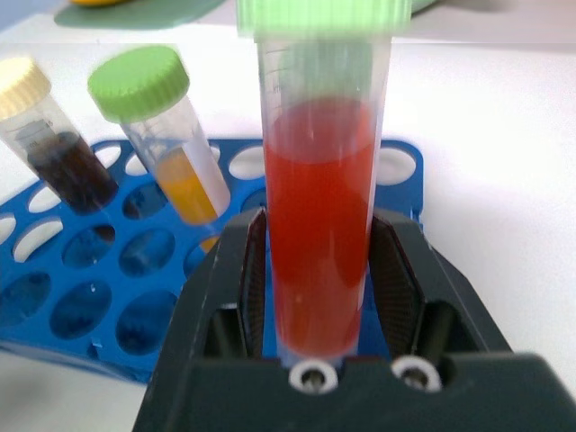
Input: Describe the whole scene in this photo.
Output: A dark gripper holds an upright clear tube of red liquid with a green cap. Behind it, two more capped tubes, one with dark contents and one with orange-yellow contents, lean in a rack with round holes. The rack sits on a white surface.
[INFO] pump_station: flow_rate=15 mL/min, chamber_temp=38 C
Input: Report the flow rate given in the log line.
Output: The flow rate is 15 mL/min.
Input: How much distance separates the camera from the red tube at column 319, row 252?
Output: 3.5 inches
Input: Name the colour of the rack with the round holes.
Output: The rack is blue.
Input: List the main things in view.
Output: In view are three capped tubes, a rack with holes, a pair of gripper fingers and a white surface.
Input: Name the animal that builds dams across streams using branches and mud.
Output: The beaver.
